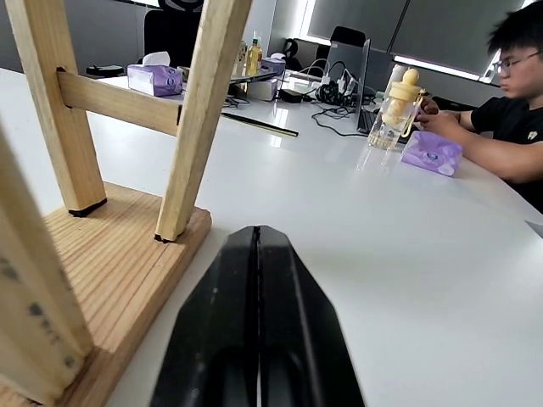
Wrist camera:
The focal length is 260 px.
- camera range to the bottle at 400,106 (inches): 25.7
- camera range to the spot at 169,189 (inches): 8.1
- camera range to the spot at 79,123 (inches): 8.4
- camera range to the spot at 49,40 (inches): 6.8
- camera range to the spot at 38,345 (inches): 4.4
- camera range to the spot at 64,50 (inches): 7.3
- the spot at 120,117 observed depth (inches): 7.7
- the spot at 222,15 z-depth (inches): 5.5
